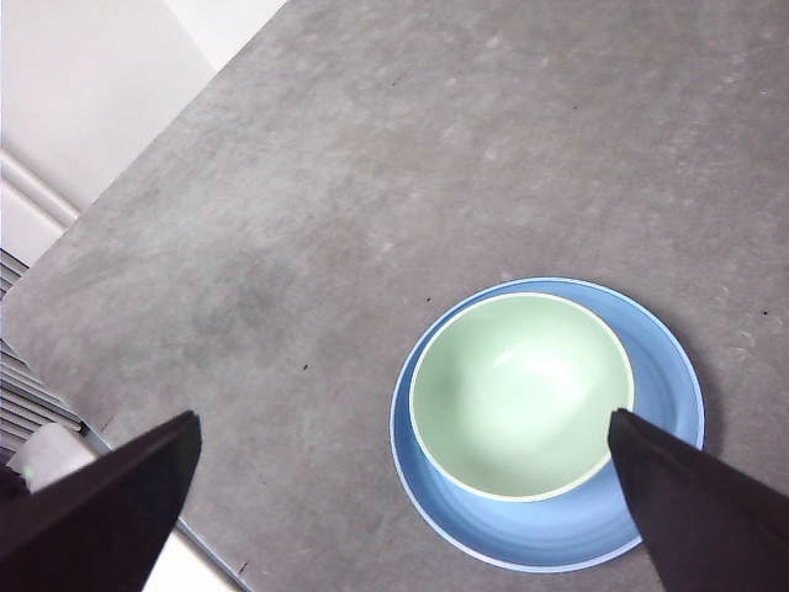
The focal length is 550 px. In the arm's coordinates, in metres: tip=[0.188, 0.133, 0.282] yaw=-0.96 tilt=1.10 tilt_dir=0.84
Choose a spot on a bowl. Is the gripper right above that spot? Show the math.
Bowl: pixel (522, 396)
Where the gripper would land: below the image
Error right in the image ≈ -0.015 m
Error up in the image ≈ 0.137 m
Image right, in the arm's axes = (cos(yaw), sin(yaw)) = (cos(-0.96), sin(-0.96)) = (0.574, -0.819)
Image up, in the arm's axes = (-sin(yaw), cos(yaw)) = (0.819, 0.574)
Move = error right × image right + error up × image up = -0.015 × (0.574, -0.819) + 0.137 × (0.819, 0.574) = (0.104, 0.091) m
New position = tip + move = (0.188, 0.133) + (0.104, 0.091) = (0.292, 0.224) m
Distance to move = √(0.104² + 0.091²) = 0.138 m
Lined up (within 0.02 m)? 0.138 ≥ 0.02, so no
